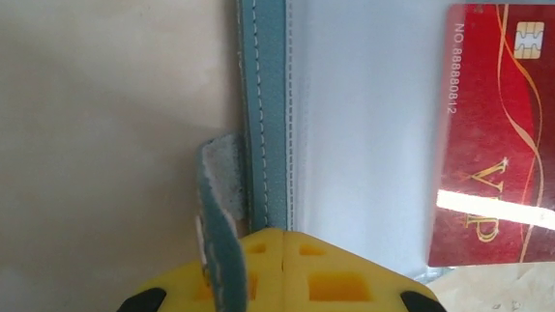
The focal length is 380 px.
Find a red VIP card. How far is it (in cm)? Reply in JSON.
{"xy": [519, 91], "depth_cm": 11.4}
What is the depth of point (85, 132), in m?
0.08
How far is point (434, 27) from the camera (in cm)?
11.1
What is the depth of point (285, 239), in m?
0.09
